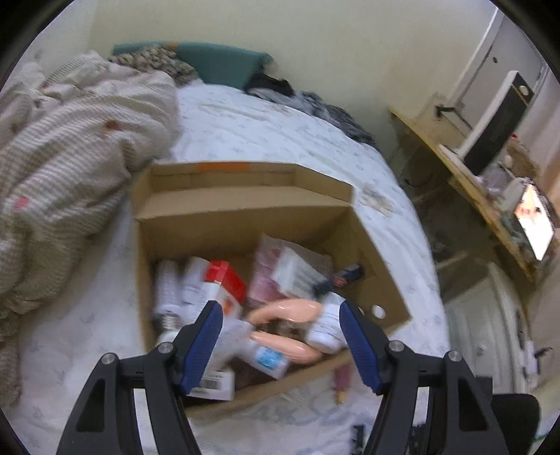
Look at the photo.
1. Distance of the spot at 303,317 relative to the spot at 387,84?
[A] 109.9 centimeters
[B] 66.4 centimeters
A
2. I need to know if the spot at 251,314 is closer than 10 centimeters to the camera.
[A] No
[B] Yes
A
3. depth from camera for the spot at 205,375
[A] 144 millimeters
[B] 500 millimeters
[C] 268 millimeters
A
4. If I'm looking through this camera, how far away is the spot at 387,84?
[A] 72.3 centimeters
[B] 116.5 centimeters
A
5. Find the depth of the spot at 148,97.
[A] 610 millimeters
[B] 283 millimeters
B
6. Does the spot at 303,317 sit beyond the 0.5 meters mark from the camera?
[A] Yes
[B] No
B
